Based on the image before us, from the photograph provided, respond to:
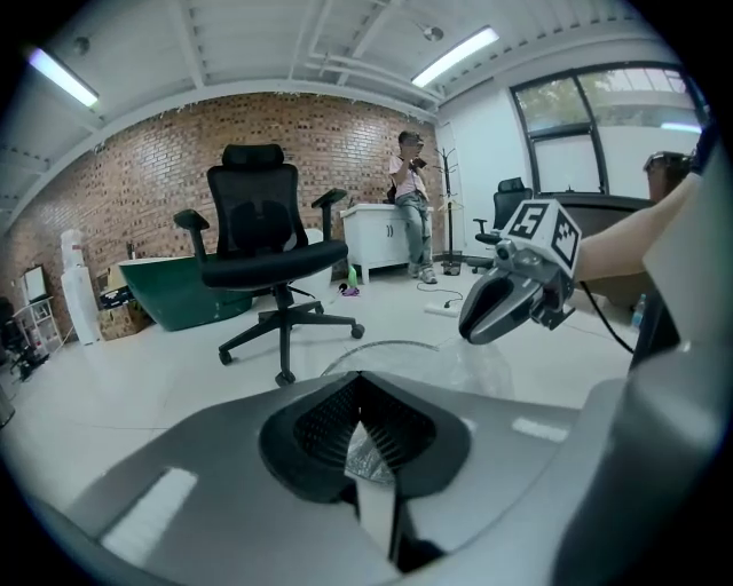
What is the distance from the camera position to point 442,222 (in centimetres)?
262.2

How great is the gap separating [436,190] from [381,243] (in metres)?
1.658

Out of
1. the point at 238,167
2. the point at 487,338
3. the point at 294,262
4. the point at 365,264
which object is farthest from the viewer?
the point at 365,264

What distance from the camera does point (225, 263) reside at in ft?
1.338

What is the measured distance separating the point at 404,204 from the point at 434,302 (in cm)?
101.8

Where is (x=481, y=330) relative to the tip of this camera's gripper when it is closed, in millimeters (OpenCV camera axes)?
(126, -10, 61)

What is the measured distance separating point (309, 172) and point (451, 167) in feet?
7.076

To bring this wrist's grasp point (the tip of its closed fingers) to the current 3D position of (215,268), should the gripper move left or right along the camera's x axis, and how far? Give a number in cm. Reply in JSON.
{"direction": "left", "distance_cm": 40.8}

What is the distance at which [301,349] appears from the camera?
76.5cm

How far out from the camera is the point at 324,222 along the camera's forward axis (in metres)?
0.801

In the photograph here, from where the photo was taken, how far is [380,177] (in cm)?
206.6

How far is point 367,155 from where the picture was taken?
191.2 centimetres

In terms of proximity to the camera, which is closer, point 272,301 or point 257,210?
point 257,210

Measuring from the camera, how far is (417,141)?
1.435 meters

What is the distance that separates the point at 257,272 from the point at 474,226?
9.104ft

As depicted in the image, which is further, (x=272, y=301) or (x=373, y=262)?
(x=373, y=262)

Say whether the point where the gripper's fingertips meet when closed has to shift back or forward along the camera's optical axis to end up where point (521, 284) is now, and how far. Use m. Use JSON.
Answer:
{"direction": "forward", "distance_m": 0.052}

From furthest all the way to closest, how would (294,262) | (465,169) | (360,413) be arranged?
(465,169) → (294,262) → (360,413)

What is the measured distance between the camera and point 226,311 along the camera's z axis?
1.178 m

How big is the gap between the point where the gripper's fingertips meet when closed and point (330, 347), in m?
0.708

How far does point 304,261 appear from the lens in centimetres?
52.5

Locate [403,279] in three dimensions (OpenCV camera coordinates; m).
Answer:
(0.446, -0.127, 1.841)

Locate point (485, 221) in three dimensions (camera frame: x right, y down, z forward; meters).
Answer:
(1.467, -0.842, 1.743)

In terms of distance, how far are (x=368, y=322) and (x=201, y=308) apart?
4.205 feet

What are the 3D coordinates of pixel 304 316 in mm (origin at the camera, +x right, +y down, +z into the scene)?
(-274, 117, 788)

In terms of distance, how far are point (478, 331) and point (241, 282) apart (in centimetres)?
54.1

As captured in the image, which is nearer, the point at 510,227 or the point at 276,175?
the point at 510,227
